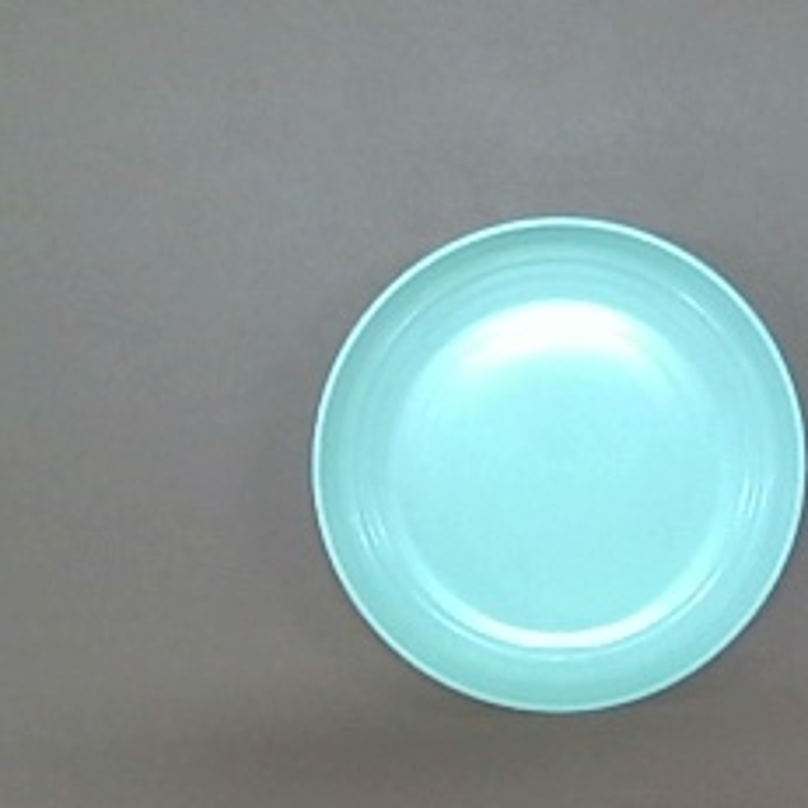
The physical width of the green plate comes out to 7.6 inches.
